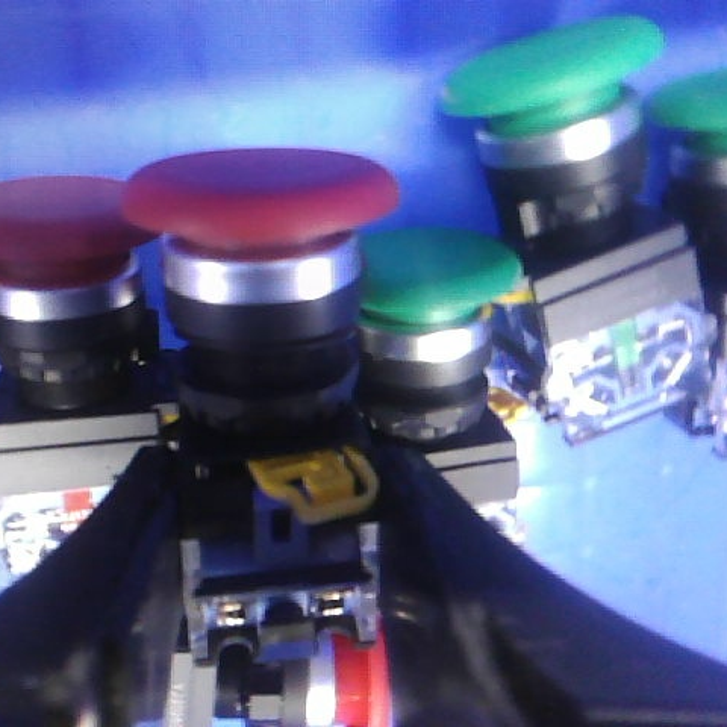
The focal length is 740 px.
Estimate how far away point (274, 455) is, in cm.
10.1
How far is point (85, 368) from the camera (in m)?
0.126
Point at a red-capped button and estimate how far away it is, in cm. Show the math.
Pixel: (232, 200)
Endpoints: (123, 207), (397, 191)
Span in the image = √((397 − 123)² + (207 − 191)²) = 274 px
True span ≈ 3.7 cm
Distance from the camera = focal length × true span ÷ span in the image = 740 × 3.7 ÷ 274 = 10.0 cm
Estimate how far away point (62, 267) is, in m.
0.123
